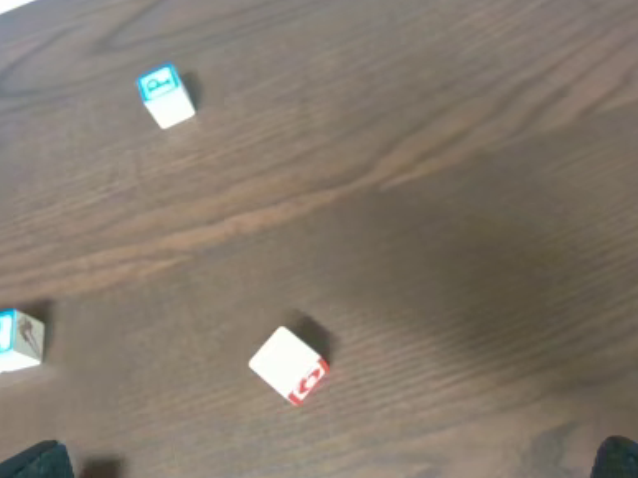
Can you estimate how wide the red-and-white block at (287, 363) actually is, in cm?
4

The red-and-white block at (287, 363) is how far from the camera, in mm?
300

